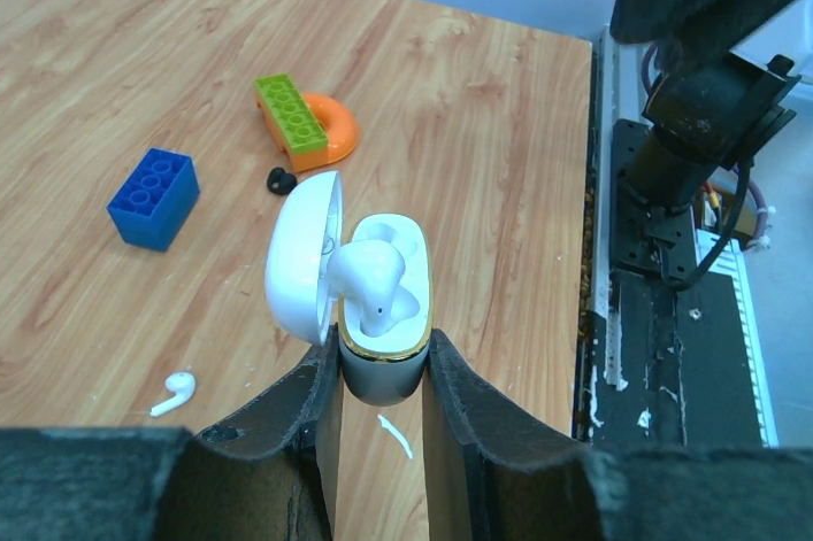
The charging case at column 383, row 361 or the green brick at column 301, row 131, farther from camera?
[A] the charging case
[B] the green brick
[B]
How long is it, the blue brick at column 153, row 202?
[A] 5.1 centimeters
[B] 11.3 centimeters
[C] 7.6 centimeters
[C]
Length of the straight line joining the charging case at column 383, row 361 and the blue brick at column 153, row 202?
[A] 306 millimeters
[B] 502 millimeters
[A]
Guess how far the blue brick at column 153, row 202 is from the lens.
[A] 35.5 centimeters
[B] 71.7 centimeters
[A]
